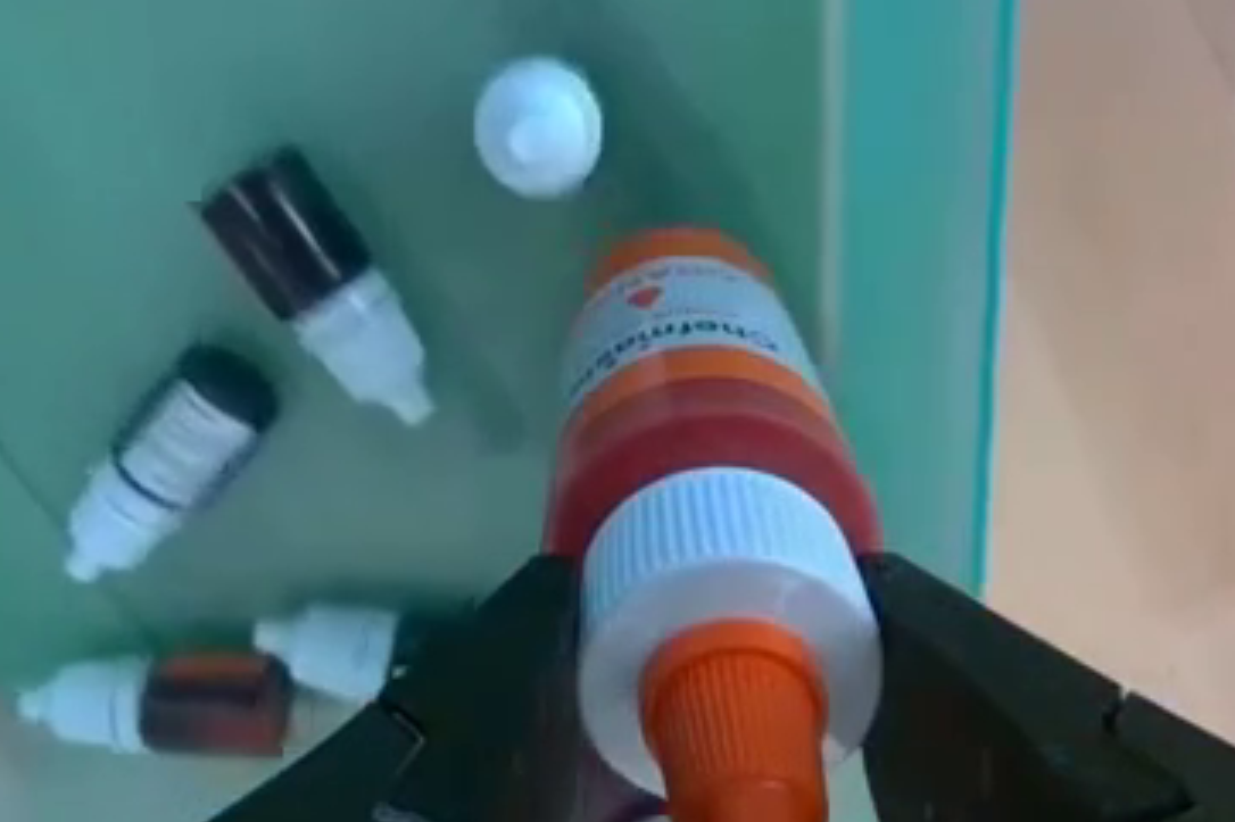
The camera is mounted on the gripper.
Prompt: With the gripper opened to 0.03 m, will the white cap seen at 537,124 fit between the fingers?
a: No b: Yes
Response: b

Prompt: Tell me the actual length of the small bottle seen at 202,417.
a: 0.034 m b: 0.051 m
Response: b

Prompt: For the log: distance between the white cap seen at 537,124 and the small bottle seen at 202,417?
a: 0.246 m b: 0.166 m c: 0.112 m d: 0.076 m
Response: d

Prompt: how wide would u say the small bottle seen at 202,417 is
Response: 0.017 m

